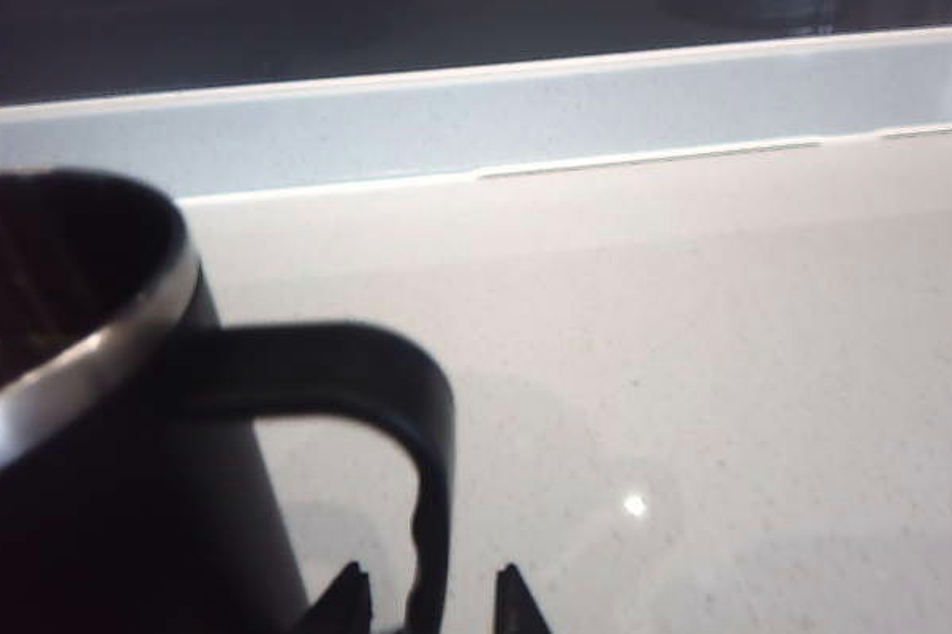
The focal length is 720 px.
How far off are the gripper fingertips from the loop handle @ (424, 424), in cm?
2.8 centimetres
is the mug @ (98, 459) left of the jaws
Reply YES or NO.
YES
